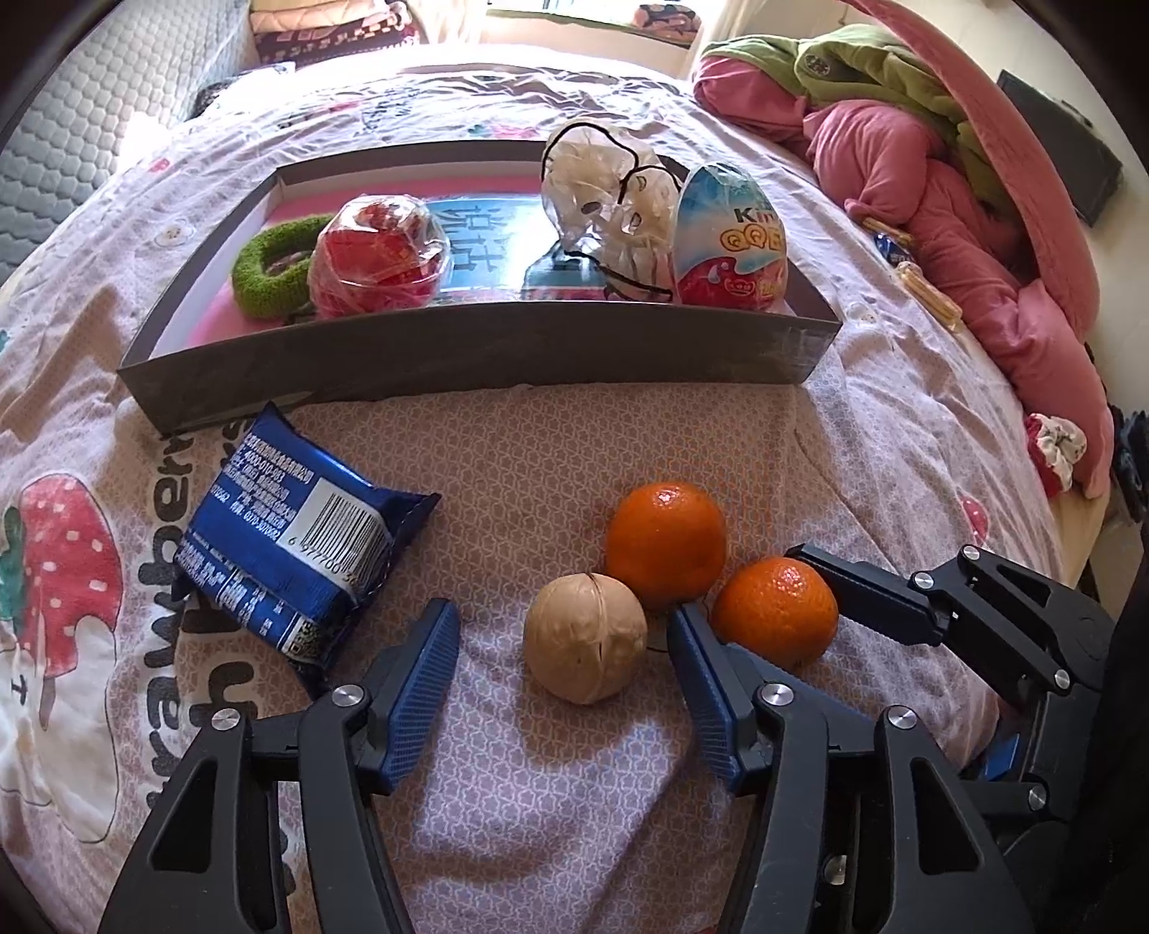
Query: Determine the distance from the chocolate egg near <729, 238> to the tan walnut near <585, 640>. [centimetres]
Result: Approx. 14.0 centimetres.
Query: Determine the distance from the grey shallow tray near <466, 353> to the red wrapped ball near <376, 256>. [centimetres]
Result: Approx. 4.5 centimetres.
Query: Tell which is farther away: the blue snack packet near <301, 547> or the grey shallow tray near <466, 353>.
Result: The grey shallow tray.
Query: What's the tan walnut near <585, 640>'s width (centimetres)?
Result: Approx. 3.0 centimetres.
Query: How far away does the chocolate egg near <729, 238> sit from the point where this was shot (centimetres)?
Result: Approx. 13.2 centimetres.
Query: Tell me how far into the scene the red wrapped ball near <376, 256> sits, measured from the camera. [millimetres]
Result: Approx. 112 millimetres.
